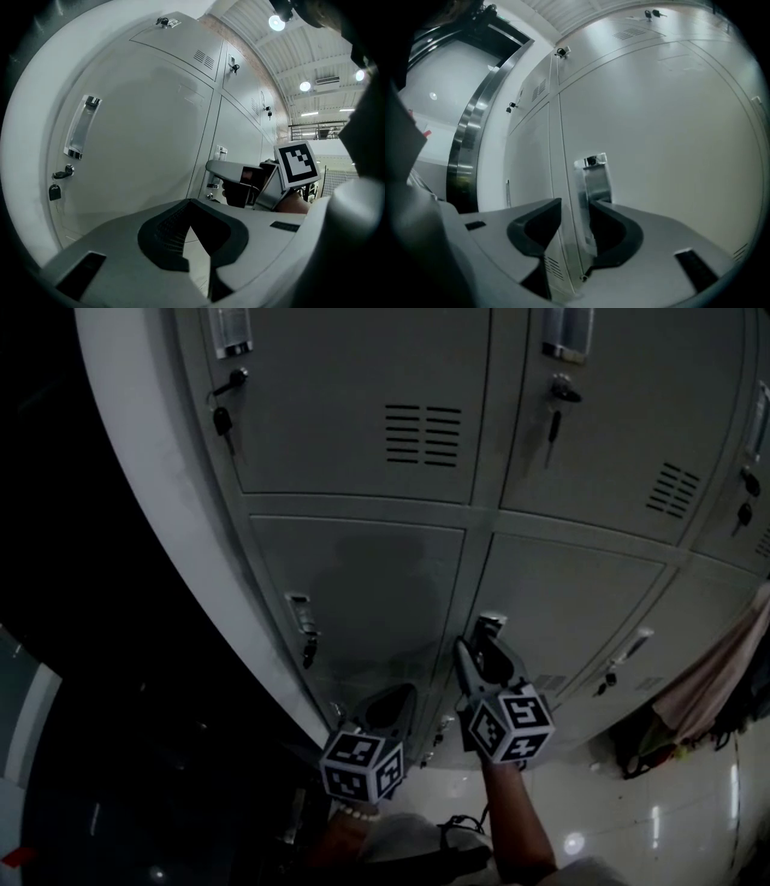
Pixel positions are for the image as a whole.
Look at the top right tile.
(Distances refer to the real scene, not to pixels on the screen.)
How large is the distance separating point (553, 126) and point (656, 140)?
5.75 inches

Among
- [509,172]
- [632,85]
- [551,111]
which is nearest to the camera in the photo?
[632,85]

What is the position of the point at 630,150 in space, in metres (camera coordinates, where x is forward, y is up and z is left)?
(0.080, 0.002, -0.051)

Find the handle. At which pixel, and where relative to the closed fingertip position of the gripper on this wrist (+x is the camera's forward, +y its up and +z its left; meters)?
[592, 181], offset (-0.010, 0.021, -0.024)

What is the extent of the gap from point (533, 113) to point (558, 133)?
0.13 metres

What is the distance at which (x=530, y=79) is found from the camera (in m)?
0.34

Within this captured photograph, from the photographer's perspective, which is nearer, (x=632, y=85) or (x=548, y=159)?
(x=632, y=85)

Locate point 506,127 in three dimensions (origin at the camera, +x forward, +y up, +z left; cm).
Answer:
(36.8, 11.8, 34.2)

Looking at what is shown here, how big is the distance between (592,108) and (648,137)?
0.08 metres

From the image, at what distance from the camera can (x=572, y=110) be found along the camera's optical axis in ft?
0.44

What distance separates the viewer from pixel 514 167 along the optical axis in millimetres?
229

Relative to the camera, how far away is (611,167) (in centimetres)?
8.8

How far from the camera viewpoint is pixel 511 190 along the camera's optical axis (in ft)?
0.74

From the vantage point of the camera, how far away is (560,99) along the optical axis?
0.16m

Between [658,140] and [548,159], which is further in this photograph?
[548,159]

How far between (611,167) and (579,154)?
0.140 ft

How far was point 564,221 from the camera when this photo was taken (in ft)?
0.35

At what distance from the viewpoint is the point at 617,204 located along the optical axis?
0.252 feet
